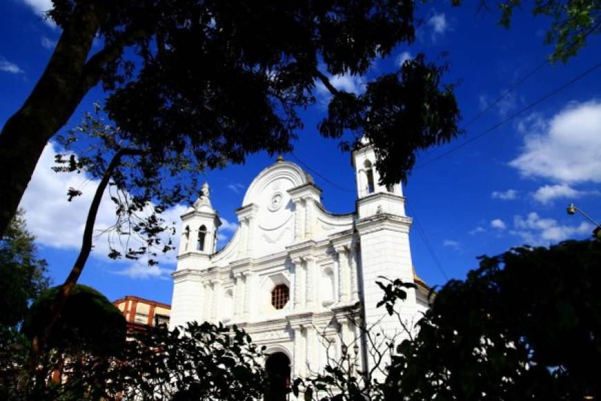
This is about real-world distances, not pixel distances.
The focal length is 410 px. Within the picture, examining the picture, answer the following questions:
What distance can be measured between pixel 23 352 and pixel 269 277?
1428cm

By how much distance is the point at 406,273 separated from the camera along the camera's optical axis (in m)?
14.3

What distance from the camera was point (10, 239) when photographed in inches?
745

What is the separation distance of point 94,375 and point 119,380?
21 centimetres

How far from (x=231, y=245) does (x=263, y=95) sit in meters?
13.3

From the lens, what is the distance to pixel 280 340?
16.0m

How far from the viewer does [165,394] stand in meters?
3.78

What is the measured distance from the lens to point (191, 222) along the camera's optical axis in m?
21.1

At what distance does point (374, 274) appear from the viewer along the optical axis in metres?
14.4

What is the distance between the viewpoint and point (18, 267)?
1595 centimetres

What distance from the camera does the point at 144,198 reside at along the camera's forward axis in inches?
340

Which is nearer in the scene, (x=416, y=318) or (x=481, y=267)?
(x=481, y=267)

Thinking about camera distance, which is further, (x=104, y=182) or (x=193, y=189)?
(x=193, y=189)

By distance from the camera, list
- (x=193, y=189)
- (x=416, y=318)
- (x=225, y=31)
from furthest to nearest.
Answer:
(x=416, y=318)
(x=193, y=189)
(x=225, y=31)

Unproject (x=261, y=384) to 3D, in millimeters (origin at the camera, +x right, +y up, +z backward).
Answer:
(-319, -1500, -3316)

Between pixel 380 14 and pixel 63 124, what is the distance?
527 centimetres

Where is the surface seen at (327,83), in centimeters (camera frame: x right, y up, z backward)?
(45, 198, -684)

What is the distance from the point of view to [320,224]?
57.0 ft

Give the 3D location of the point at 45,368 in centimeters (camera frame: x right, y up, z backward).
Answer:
(-214, -140, -340)

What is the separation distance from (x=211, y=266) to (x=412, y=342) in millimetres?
18689

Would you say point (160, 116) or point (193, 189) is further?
point (193, 189)

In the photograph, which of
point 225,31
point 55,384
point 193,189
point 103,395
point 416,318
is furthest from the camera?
point 416,318

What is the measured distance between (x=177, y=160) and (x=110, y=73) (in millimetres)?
2156
